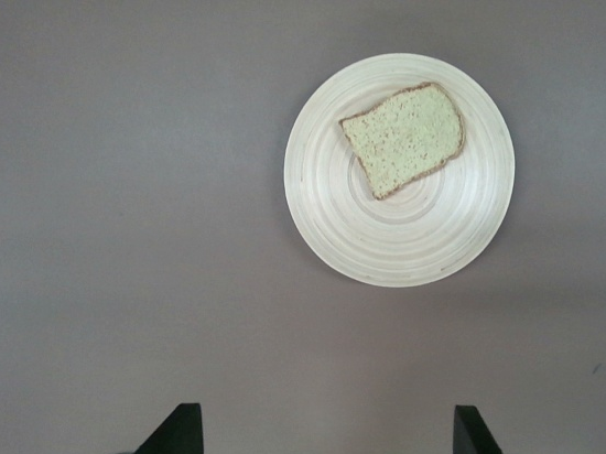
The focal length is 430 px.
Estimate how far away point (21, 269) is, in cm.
65.9
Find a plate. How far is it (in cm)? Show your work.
Pixel: (413, 237)
Edges: (399, 54), (399, 287)
Span in the image = 287 − 54 = 233 px
True span ≈ 30.6 cm
Distance from the camera = focal length × true span ÷ span in the image = 430 × 30.6 ÷ 233 = 56.5 cm
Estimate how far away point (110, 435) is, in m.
0.71
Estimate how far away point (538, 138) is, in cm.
58.7
